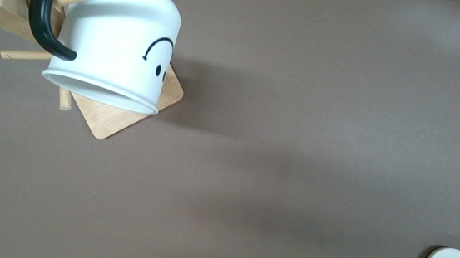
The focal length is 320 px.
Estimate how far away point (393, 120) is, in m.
0.521
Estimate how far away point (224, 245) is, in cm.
54.7
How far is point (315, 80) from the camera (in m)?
0.515
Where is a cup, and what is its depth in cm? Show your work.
Pixel: (113, 47)
Endpoints: (29, 16), (171, 52)
Size in pixels = sqrt((171 - 29)**2 + (52 - 16)**2) = 146 px
True size ~ 10.4 cm
Depth = focal length * true size / size in pixels = 320 * 10.4 / 146 = 22.8 cm
